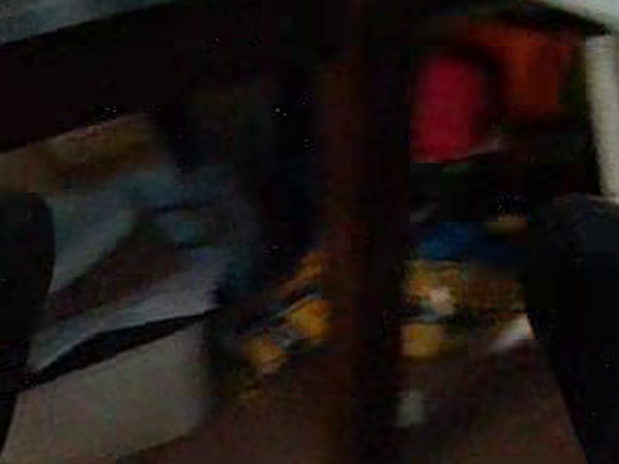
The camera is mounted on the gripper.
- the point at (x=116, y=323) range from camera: 91 cm
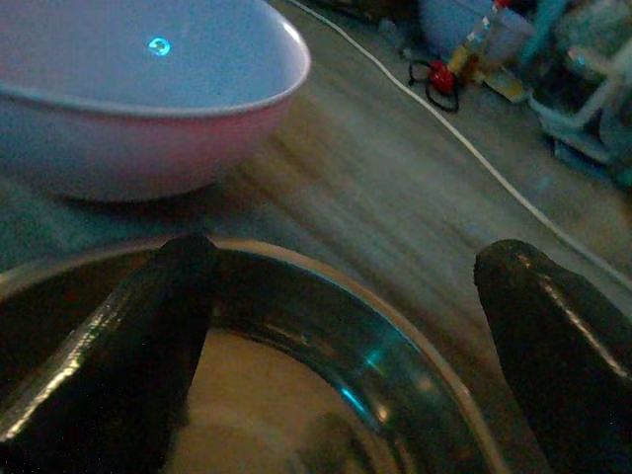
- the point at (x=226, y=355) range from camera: 13 cm
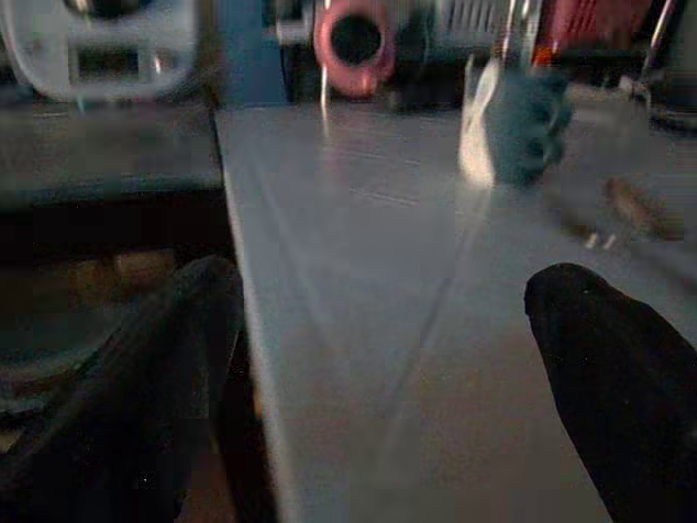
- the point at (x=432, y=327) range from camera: 19 cm
